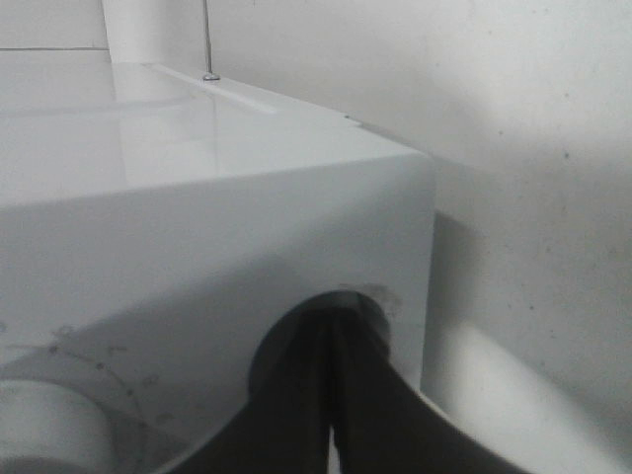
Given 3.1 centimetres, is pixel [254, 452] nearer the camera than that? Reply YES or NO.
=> NO
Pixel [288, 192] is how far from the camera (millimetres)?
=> 91 millimetres
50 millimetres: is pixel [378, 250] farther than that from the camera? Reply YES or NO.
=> YES
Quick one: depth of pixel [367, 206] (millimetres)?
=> 100 millimetres
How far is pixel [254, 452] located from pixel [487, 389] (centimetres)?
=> 7.9 centimetres
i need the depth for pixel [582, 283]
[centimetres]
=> 9.7 centimetres
